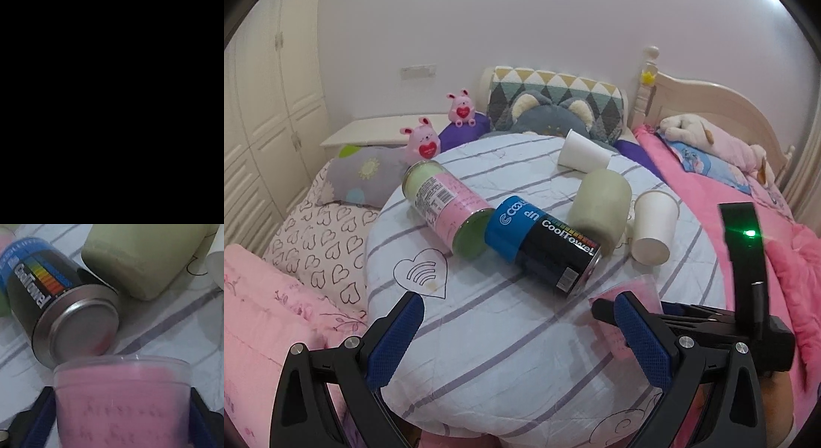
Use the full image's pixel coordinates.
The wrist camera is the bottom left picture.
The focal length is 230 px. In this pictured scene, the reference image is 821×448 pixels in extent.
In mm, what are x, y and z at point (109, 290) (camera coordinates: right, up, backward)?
(-1, 27, -134)

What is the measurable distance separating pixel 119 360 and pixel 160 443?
35 millimetres

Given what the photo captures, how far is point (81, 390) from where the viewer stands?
86mm

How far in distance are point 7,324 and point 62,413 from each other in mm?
167

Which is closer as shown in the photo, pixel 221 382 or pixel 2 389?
pixel 221 382

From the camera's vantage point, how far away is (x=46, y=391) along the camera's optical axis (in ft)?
0.341

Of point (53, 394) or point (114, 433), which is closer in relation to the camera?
point (114, 433)

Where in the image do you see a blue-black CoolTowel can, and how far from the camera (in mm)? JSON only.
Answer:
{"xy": [56, 302], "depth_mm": 114}

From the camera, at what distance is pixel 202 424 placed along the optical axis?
0.263 feet

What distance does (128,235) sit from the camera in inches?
4.64

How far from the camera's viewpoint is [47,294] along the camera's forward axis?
0.388 feet

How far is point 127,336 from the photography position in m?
0.153

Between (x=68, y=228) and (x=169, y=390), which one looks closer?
(x=169, y=390)

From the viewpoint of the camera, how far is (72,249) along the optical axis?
0.746 feet

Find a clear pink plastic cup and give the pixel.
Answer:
(123, 435)

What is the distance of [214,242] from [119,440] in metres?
0.102

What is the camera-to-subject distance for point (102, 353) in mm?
155

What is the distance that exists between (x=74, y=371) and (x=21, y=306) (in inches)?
2.53

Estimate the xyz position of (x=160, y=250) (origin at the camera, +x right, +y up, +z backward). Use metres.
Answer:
(0.027, 0.048, -0.121)
